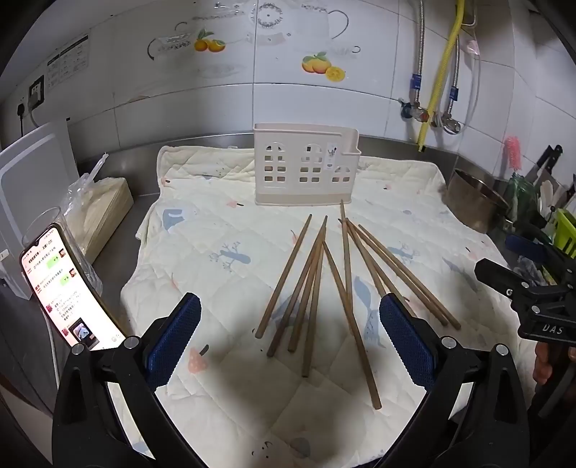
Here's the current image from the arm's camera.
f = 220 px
The spot at pixel 220,66 has a depth from the camera of 13 inches.
The nearer to the camera, of the spot at pixel 401,106 and the spot at pixel 183,324, is the spot at pixel 183,324.
Of the spot at pixel 162,331 and the spot at pixel 230,343, the lower depth value goes to the spot at pixel 162,331.
The distance between the camera and the spot at pixel 375,140 comes out to 19 inches.
From the spot at pixel 375,140 to the spot at pixel 183,324 it is 21 inches.
